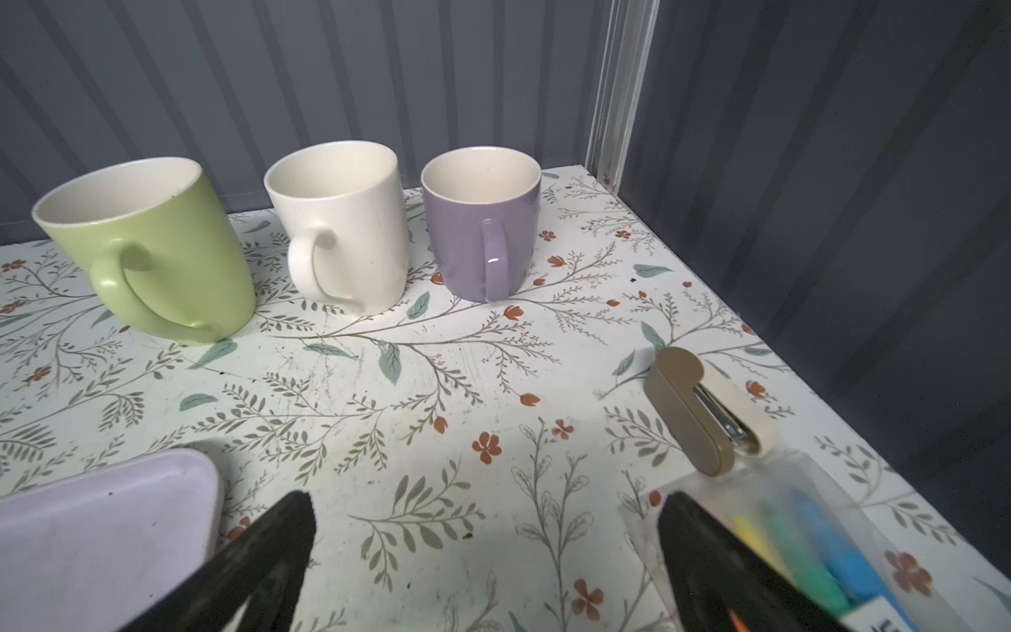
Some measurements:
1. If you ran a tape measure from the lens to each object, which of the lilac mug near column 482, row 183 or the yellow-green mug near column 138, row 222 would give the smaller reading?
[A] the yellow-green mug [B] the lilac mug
A
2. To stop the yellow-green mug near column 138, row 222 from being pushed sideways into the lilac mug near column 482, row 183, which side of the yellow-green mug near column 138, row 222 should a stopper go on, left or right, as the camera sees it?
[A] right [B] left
A
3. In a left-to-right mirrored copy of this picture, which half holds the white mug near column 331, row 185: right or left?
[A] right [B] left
A
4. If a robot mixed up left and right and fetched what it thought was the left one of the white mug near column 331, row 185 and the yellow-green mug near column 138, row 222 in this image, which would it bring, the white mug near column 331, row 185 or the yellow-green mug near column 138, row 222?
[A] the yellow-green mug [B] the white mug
B
